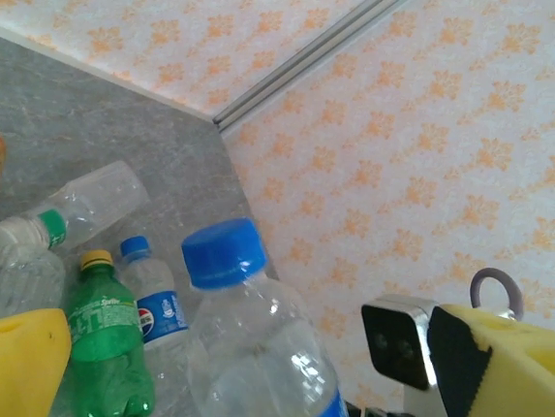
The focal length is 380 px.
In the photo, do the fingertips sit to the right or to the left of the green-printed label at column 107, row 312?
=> Right.
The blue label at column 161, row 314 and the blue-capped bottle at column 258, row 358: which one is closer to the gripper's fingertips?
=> The blue-capped bottle.
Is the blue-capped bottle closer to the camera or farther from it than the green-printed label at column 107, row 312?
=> Closer.
